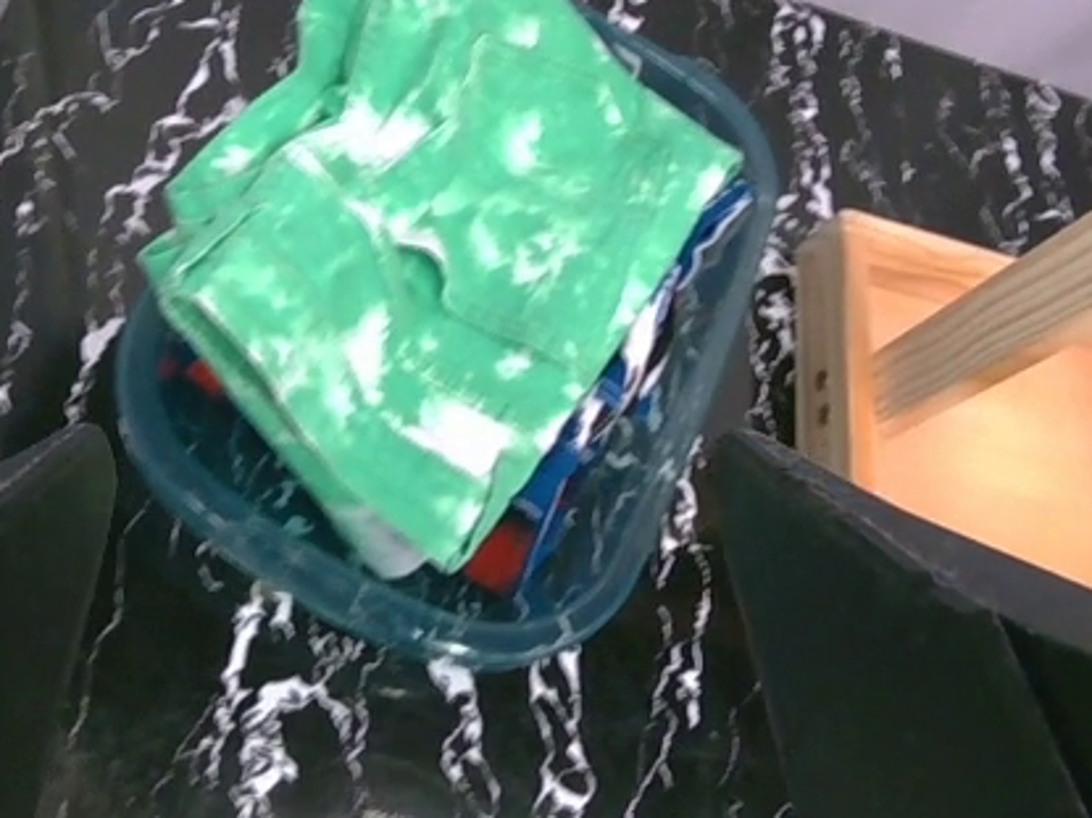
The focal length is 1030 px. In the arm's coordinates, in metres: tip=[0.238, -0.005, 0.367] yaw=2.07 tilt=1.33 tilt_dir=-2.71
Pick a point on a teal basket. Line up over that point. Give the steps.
Teal basket: at (617, 553)
Where the gripper would land: (219, 700)
Gap right in the image ≈ 0.160 m
Gap up in the image ≈ 0.058 m
Image right, in the arm's axes = (cos(yaw), sin(yaw)) = (cos(2.07), sin(2.07)) = (-0.479, 0.878)
Image up, in the arm's axes = (-sin(yaw), cos(yaw)) = (-0.878, -0.479)
Move = gap right × image right + gap up × image up = 0.160 × (-0.479, 0.878) + 0.058 × (-0.878, -0.479) = (-0.128, 0.113) m
Target = tip + move = (0.238, -0.005) + (-0.128, 0.113) = (0.110, 0.108) m
Distance to move = √((-0.128)² + 0.113²) = 0.171 m
Already lined up (within 0.02 m)? 0.171 ≥ 0.02, so no
